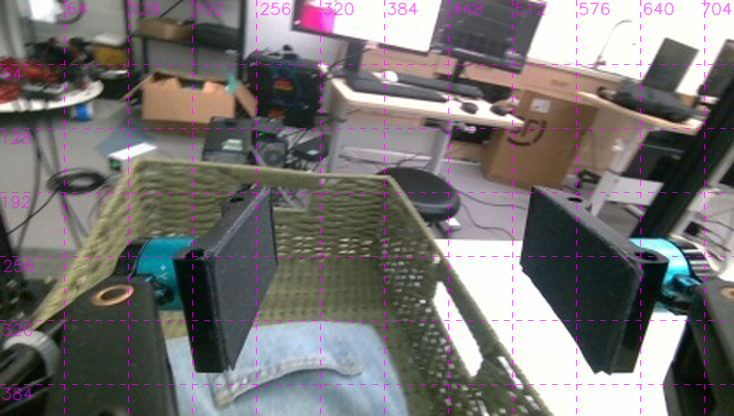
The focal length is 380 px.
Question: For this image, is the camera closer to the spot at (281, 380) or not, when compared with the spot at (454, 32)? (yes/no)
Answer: Yes.

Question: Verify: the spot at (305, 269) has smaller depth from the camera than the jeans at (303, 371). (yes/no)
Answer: No.

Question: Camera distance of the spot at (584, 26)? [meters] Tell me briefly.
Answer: Looks like 3.08 m.

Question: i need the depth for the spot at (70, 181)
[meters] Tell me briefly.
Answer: That's 1.68 m.

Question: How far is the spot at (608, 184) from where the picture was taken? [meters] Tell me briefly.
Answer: Roughly 2.15 m.

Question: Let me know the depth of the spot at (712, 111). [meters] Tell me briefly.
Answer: Estimated at 1.21 m.

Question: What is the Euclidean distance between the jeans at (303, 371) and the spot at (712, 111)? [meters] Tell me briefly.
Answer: Around 1.54 m.

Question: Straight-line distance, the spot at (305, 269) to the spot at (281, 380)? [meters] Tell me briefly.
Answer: I'd say 0.15 m.

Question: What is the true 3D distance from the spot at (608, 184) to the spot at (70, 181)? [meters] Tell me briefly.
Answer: Around 2.77 m.

